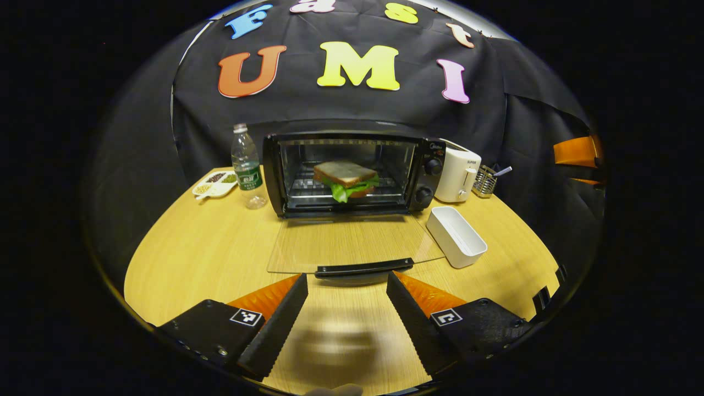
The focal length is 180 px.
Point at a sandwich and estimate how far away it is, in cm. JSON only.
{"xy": [350, 179], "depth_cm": 31.8}
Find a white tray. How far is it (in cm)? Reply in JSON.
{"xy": [453, 223], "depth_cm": 32.4}
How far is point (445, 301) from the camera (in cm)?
8.4
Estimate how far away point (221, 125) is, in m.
0.51
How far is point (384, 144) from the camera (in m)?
0.27
